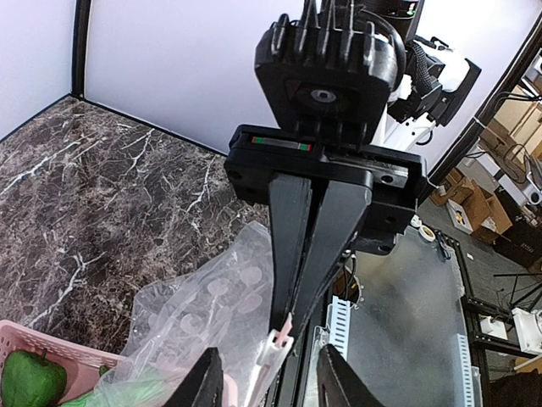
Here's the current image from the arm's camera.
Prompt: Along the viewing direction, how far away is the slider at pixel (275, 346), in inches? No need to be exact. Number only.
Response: 4

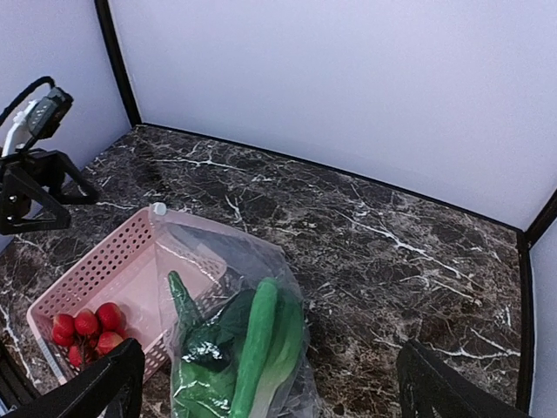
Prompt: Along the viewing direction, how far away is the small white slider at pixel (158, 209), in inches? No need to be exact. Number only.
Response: 13

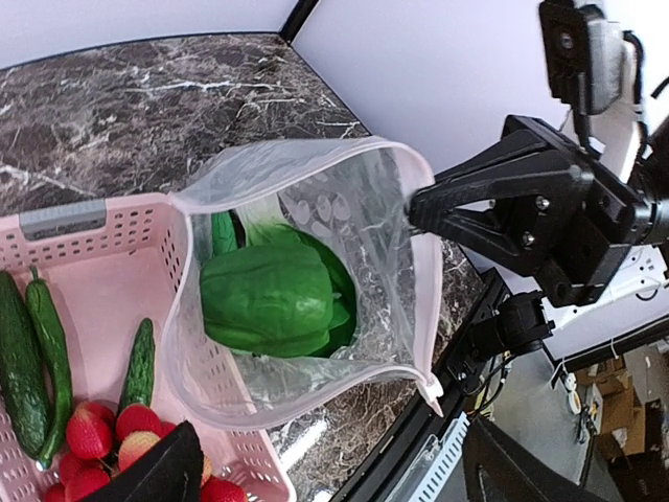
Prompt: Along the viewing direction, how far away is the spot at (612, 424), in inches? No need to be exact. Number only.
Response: 80

